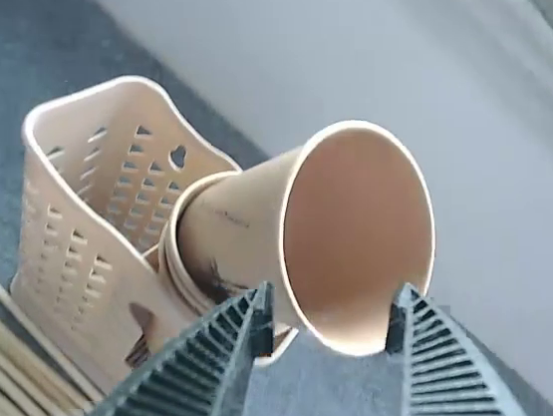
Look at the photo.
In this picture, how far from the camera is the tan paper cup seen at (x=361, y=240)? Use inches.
7.7 inches
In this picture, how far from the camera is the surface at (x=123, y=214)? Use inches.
12.2 inches
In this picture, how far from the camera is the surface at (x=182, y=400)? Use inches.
3.4 inches
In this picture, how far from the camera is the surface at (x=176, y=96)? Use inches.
18.6 inches
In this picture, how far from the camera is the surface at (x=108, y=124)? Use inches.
9.7 inches
